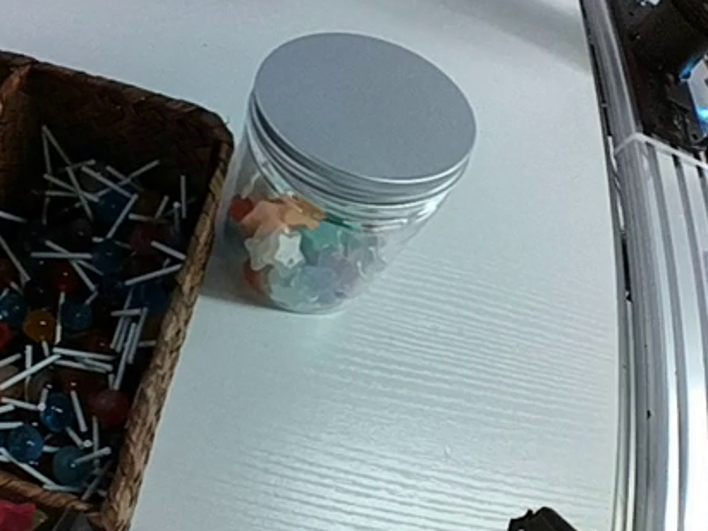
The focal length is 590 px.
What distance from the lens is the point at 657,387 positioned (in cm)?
32.4

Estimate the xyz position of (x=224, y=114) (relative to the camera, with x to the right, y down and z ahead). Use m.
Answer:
(-0.072, -0.084, 0.314)

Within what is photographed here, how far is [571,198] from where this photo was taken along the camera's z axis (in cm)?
37.5

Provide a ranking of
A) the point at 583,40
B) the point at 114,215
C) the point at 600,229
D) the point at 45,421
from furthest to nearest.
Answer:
the point at 583,40 → the point at 600,229 → the point at 114,215 → the point at 45,421

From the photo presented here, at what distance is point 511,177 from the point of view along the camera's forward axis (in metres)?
0.362

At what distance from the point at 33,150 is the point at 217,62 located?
13.0cm

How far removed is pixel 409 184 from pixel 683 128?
1.159 ft

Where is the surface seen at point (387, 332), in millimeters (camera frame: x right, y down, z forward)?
(17, 33, 290)

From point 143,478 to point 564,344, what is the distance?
23.5 centimetres

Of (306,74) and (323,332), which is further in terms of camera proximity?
(323,332)

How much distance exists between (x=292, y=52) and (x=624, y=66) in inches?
14.02

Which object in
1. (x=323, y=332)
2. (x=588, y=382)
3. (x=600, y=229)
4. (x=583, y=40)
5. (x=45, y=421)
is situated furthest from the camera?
(x=583, y=40)

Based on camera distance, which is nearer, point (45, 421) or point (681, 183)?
point (45, 421)

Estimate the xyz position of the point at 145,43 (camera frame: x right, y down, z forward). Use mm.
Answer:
(-124, -133, 318)

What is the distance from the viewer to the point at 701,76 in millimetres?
489

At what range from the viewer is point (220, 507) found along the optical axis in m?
0.230

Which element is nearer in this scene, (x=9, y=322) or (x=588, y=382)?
(x=9, y=322)

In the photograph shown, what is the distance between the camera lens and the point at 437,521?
0.257 m

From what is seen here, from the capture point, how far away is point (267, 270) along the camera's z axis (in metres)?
0.245

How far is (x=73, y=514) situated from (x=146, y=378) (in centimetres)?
7.8

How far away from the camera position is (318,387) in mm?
267

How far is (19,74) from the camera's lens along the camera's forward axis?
0.197m

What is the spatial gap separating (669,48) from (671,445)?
0.325 meters
